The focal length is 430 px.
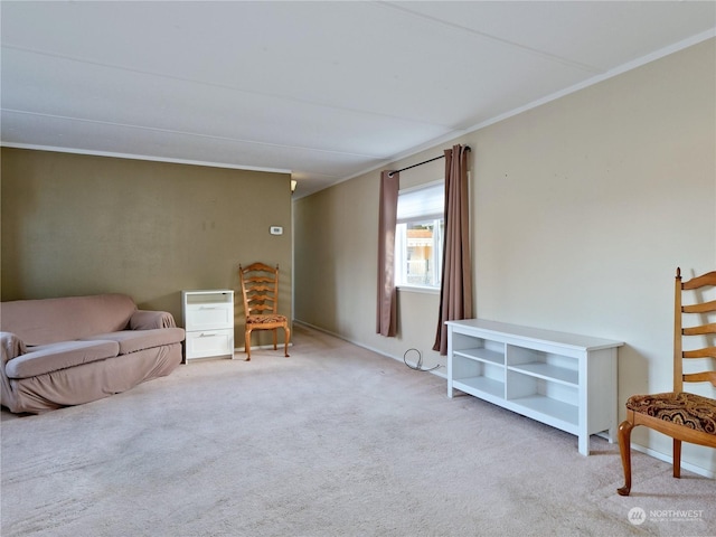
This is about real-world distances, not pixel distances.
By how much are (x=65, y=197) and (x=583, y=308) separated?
5192 millimetres

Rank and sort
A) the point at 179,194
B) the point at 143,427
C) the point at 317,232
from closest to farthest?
1. the point at 143,427
2. the point at 179,194
3. the point at 317,232

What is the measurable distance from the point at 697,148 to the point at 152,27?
303 cm

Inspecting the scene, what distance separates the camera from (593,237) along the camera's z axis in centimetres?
290

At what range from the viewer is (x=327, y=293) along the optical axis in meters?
6.91

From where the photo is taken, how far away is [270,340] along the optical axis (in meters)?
5.82

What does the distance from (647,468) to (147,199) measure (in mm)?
5300

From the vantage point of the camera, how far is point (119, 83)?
2943mm

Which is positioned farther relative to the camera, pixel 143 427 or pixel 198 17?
pixel 143 427

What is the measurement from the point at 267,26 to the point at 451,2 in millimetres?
936

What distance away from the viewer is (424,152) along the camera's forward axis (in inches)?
181

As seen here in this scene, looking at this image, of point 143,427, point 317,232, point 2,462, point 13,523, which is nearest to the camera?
point 13,523

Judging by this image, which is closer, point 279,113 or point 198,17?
point 198,17

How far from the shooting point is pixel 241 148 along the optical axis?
15.3 feet

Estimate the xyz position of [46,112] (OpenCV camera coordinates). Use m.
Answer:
(-2.57, -1.29, 3.52)

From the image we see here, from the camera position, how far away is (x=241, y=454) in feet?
8.45

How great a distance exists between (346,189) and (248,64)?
3626mm

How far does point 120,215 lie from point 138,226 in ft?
0.72

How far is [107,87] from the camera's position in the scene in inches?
119

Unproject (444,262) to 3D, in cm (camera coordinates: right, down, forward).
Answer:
(82, -6, 404)

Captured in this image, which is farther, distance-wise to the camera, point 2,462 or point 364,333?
point 364,333

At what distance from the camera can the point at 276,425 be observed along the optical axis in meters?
3.03

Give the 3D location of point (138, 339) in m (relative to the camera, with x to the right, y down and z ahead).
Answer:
(-2.07, 0.67, 4.01)
